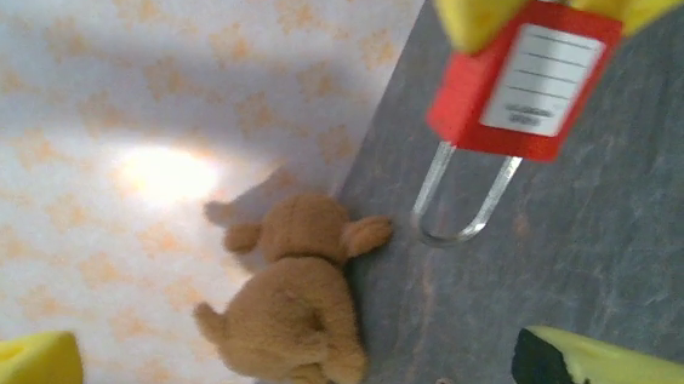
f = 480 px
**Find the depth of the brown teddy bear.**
462 millimetres

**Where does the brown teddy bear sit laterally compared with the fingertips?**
6 millimetres left

